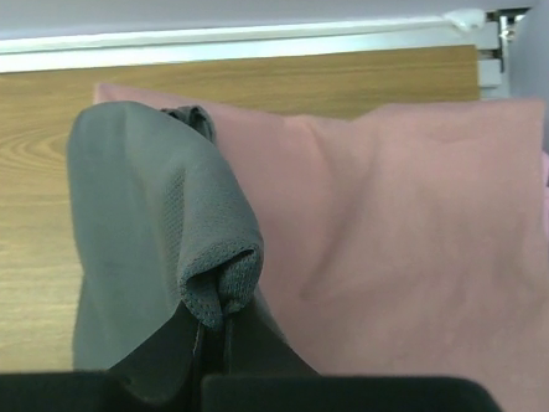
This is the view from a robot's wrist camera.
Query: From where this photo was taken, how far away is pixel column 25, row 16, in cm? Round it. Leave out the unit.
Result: 35
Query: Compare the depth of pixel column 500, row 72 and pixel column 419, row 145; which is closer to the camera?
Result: pixel column 419, row 145
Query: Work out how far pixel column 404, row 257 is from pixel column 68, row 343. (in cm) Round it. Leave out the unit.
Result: 25
